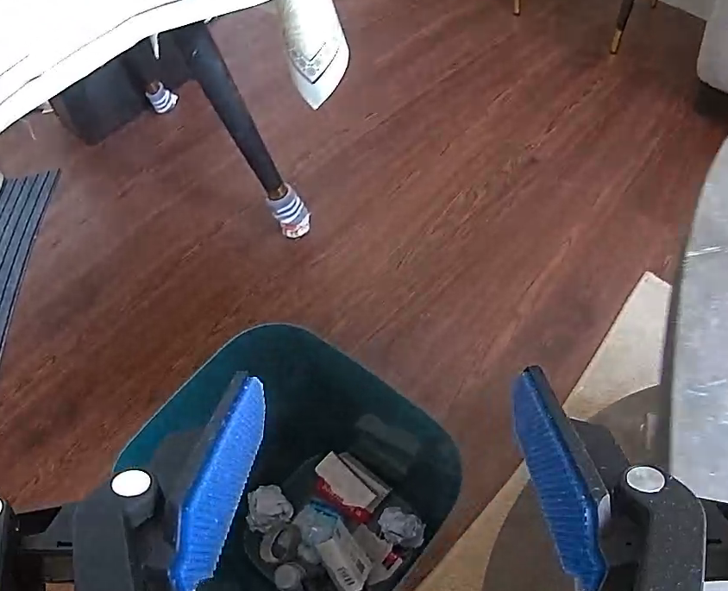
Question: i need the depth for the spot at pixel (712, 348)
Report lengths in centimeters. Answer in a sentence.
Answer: From the lens, the spot at pixel (712, 348) is about 12.9 centimeters away.

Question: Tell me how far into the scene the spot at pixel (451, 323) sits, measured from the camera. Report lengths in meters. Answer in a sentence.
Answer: Seen from the camera, the spot at pixel (451, 323) lies at a depth of 0.741 meters.

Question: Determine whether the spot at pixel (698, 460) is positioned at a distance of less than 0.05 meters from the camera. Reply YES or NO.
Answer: NO

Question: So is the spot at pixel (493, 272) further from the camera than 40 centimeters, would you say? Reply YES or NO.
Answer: YES

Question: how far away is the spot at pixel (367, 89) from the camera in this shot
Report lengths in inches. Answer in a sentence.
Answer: The estimated depth of the spot at pixel (367, 89) from the camera is 42.3 inches.

